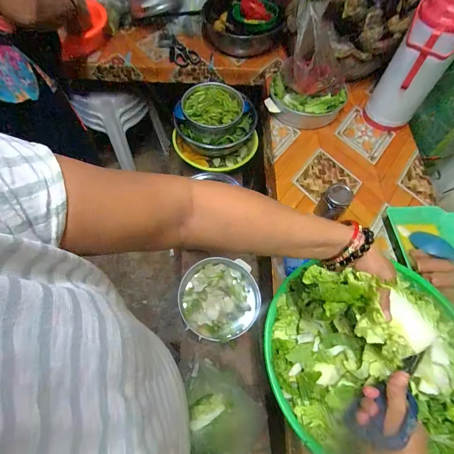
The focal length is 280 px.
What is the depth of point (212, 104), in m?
0.951
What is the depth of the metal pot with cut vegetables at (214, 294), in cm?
86.7
